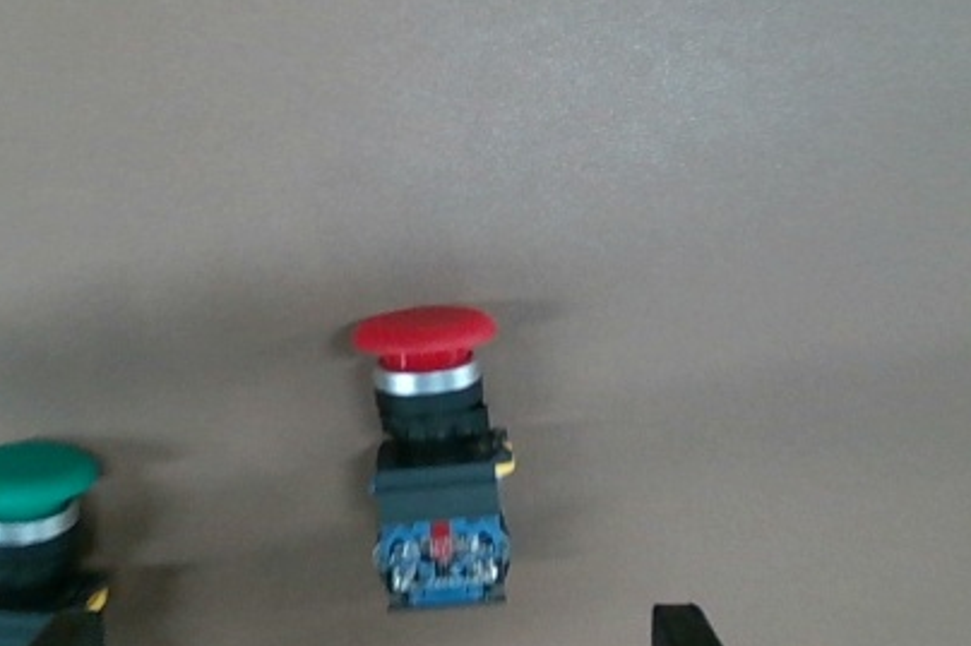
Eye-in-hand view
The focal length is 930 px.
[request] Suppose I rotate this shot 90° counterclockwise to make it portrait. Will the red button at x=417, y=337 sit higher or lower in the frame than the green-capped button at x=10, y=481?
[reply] higher
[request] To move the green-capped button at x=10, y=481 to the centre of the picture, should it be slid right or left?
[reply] right
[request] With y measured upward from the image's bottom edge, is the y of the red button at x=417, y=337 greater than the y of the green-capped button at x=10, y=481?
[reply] yes
